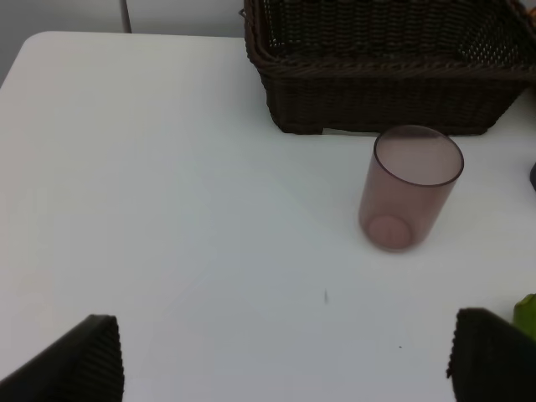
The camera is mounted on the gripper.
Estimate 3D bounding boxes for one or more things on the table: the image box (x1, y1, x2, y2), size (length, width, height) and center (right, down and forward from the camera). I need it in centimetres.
pink translucent cup: [359, 126, 464, 250]; [6.7, 6.4, 9.3]; [11.4, -0.5, 42.7] cm

